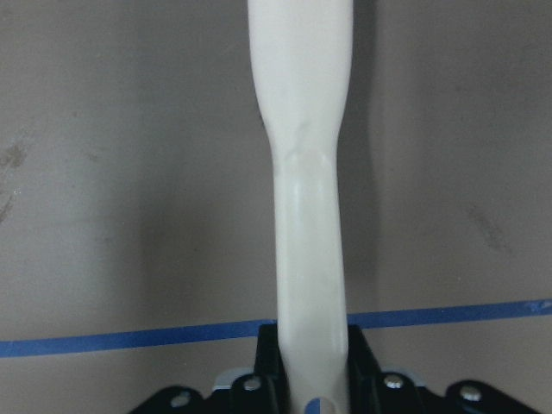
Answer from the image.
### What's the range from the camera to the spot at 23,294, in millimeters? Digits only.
224

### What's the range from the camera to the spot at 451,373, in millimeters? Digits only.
240

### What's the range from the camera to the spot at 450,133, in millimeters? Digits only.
215

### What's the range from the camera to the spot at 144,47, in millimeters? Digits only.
203

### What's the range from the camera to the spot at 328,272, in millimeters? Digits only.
142

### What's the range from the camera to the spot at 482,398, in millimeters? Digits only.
102

